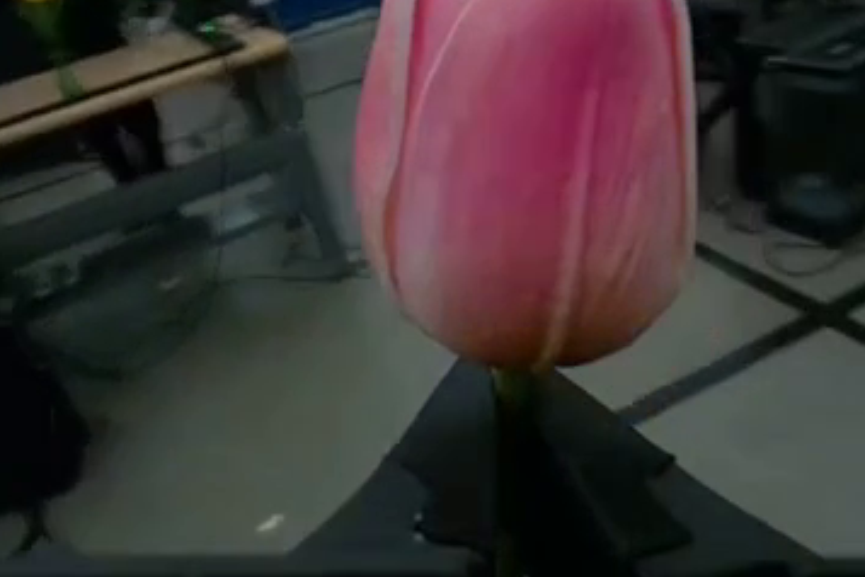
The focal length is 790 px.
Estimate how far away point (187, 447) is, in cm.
210.8
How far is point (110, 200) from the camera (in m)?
2.40
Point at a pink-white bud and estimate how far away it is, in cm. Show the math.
Location: (524, 117)
Opposite edges: (357, 135), (694, 135)
Apparent size = 694 - 357 = 337 px
Actual size ≈ 3.7 cm
Depth = focal length × actual size / apparent size = 790 × 3.7 / 337 = 8.7 cm
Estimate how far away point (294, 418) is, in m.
2.13
